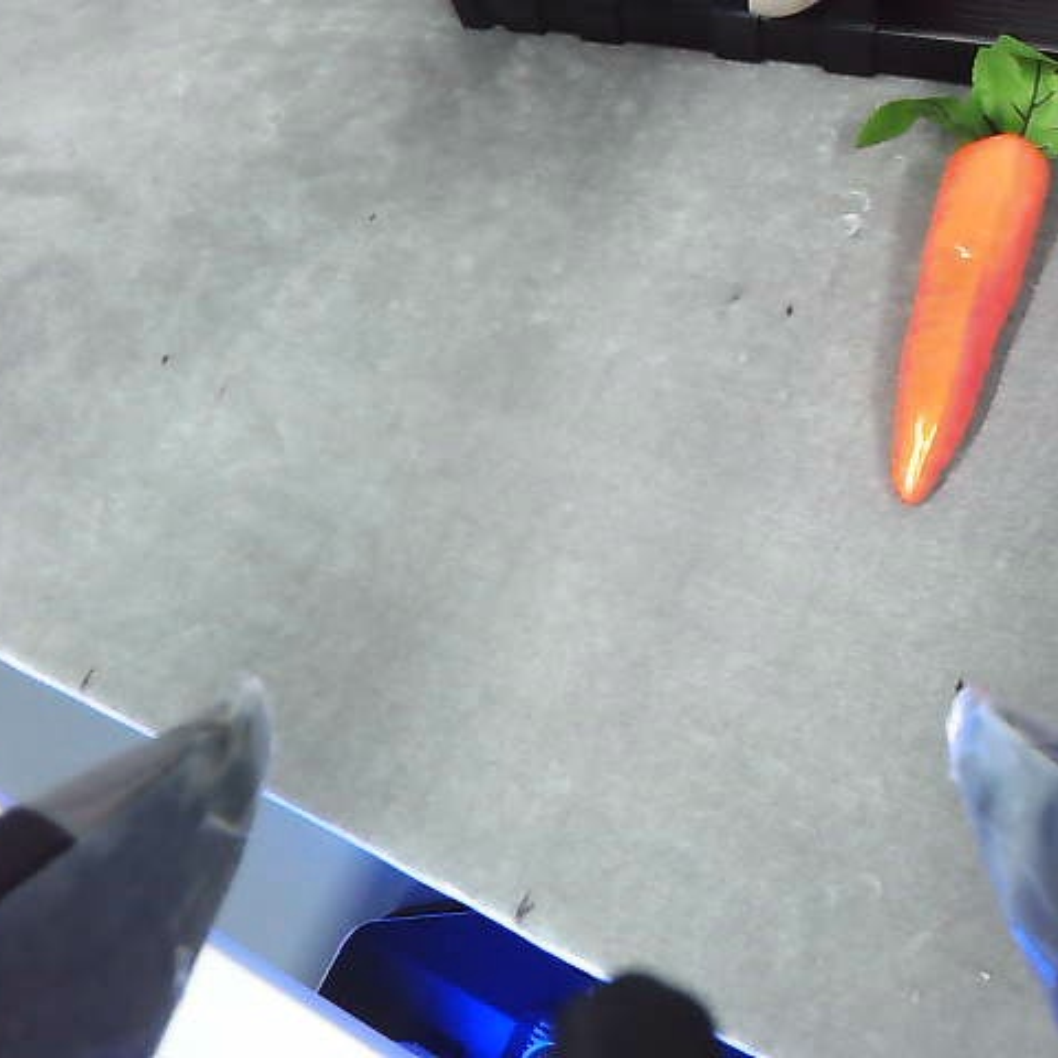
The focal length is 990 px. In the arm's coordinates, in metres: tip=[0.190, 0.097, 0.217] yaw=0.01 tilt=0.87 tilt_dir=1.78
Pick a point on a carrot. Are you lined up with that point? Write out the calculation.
Carrot: pixel (966, 276)
Where the gripper would land if lowered vertically: (765, 904)
Error right in the picture ≈ 0.087 m
Error up in the picture ≈ 0.202 m
Picture right, in the arm's axes = (cos(yaw), sin(yaw)) = (cos(0.01), sin(0.01)) = (1.000, 0.010)
Picture up, in the arm's axes = (-sin(yaw), cos(yaw)) = (-0.010, 1.000)
Move = error right × picture right + error up × picture up = 0.087 × (1.000, 0.010) + 0.202 × (-0.010, 1.000) = (0.085, 0.203) m
Goal = tip + move = (0.190, 0.097) + (0.085, 0.203) = (0.275, 0.300) m
Length of the move = √(0.085² + 0.203²) = 0.220 m
Lined up (within 0.02 m)? 0.220 ≥ 0.02, so no
